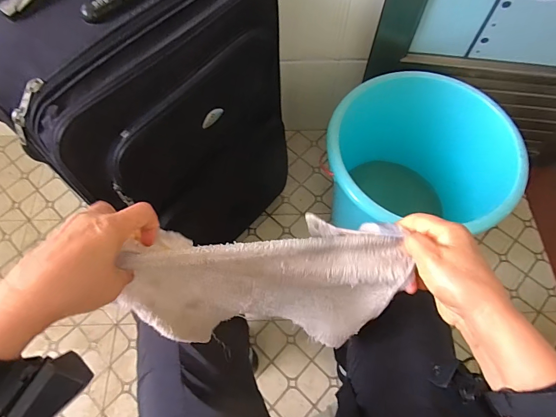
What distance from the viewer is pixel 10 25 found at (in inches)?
18.24

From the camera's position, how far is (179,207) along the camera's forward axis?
61.0cm

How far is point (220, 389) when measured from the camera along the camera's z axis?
45.7cm

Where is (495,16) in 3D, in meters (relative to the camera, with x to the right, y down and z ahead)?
(0.439, -0.387, 0.726)

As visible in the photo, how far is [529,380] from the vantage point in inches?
10.57

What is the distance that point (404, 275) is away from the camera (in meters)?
0.35

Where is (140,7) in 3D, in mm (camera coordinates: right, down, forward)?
(-182, -266, 479)

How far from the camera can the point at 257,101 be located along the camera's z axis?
661 millimetres

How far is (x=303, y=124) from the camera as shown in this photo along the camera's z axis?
1027 millimetres

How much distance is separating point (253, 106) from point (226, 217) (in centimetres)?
24.2

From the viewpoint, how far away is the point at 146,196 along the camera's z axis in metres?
0.52

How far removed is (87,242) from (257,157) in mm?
511

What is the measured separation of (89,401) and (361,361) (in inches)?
28.47

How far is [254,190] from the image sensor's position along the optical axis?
809mm

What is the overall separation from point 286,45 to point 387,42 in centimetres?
22.8

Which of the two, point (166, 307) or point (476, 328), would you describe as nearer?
point (476, 328)

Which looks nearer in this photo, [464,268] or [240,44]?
[464,268]

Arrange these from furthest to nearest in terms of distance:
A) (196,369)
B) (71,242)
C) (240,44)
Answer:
(240,44) > (196,369) > (71,242)

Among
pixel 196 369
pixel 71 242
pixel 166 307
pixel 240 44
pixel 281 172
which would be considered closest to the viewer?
pixel 71 242

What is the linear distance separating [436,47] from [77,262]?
0.84 metres

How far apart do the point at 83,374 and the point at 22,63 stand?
15.77 inches

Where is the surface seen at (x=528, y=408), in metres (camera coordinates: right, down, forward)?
(0.189, 0.151, 0.264)
